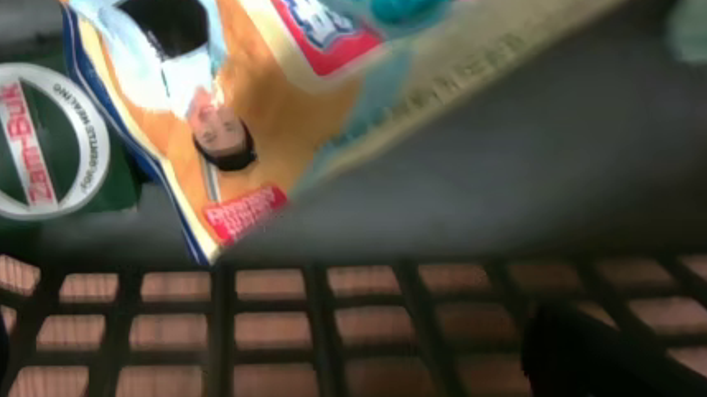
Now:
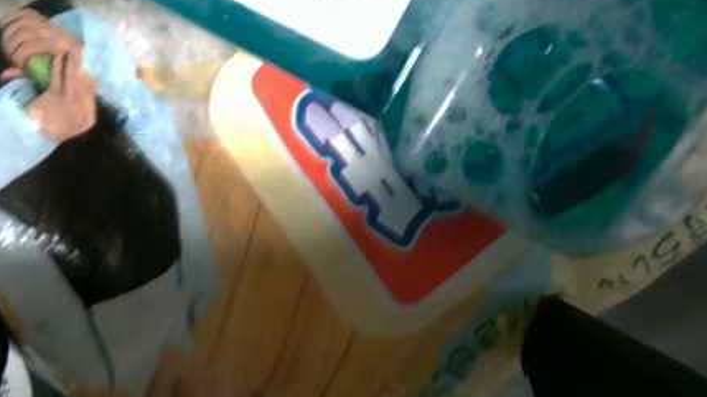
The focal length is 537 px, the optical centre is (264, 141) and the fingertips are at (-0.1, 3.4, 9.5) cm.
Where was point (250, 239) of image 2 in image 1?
[244, 37]
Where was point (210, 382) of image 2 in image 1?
[219, 111]
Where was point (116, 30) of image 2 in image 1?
out of view
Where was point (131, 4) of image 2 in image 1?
out of view
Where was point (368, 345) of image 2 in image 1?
[302, 97]
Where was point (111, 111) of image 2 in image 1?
out of view
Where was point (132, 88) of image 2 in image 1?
out of view
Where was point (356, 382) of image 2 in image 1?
[292, 122]
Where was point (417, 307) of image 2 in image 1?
[328, 78]
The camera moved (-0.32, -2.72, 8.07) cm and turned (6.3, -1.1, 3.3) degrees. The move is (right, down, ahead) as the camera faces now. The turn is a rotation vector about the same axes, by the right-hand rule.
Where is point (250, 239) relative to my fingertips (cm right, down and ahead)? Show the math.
In image 1: (244, 37)
Lens distortion: small
Corrected for the turn = (244, 37) rotated by (-6.3, 1.1, -3.3) degrees = (250, 98)
Parallax in y = 98 - 239 = -141 px
Pixels from centre = 98 - 141 = -43 px
Depth = (focal length * move down - pixels from centre * move ahead) / parallax = (537 * (-2.72) - (-43) * 8.07) / (-141) = (-1460.64 - (-347.01)) / (-141) = -1113.63 / (-141) = 7.9 cm
Right of the camera = (x - centre x) * depth / focal length = (250 - 264) * 7.9 / 537 = -0.2 cm
Down from the camera = (y - centre y) * depth / focal length = (239 - 141) * 7.9 / 537 = 1.4 cm
Offset = (right, down, depth) - fingertips = (-0.2, 1.4, 7.9) - (-0.1, 3.4, 9.5) = (-0.1, -2.0, -1.6) cm
Would the fingertips close on that exact spot? no
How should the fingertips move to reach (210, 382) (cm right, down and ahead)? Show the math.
In image 1: (219, 111)
Lens distortion: small
Corrected for the turn = (219, 111) rotated by (-6.3, 1.1, -3.3) degrees = (229, 172)
Parallax in y = 172 - 382 = -210 px
Pixels from centre = 172 - 141 = 31 px
Depth = (focal length * move down - pixels from centre * move ahead) / parallax = (537 * (-2.72) - 31 * 8.07) / (-210) = (-1460.64 - 250.17) / (-210) = -1710.81 / (-210) = 8.1 cm
Right of the camera = (x - centre x) * depth / focal length = (210 - 264) * 8.1 / 537 = -0.8 cm
Down from the camera = (y - centre y) * depth / focal length = (382 - 141) * 8.1 / 537 = 3.6 cm
Offset = (right, down, depth) - fingertips = (-0.8, 3.6, 8.1) - (-0.1, 3.4, 9.5) = (-0.7, 0.2, -1.4) cm
Would the fingertips close on that exact spot? yes
